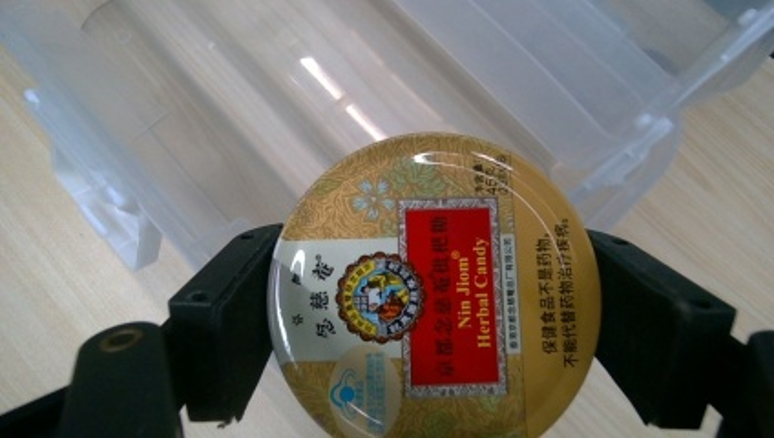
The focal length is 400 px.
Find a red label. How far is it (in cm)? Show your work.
Location: (455, 351)
Endpoints: (449, 209), (455, 384)
Size in the image = √((455 − 449)² + (384 − 209)²) = 175 px
Actual size ≈ 3.1 cm
Distance = focal length × actual size / size in the image = 400 × 3.1 / 175 = 7.1 cm
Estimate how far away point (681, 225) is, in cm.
25.9
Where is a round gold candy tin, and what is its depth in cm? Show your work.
Location: (433, 294)
Endpoints: (271, 284), (597, 284)
Size in the image = 597 − 271 = 326 px
Actual size ≈ 6.0 cm
Distance = focal length × actual size / size in the image = 400 × 6.0 / 326 = 7.4 cm
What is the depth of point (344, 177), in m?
0.074
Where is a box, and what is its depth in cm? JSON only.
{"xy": [203, 99], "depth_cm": 26.0}
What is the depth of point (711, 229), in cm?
25.9
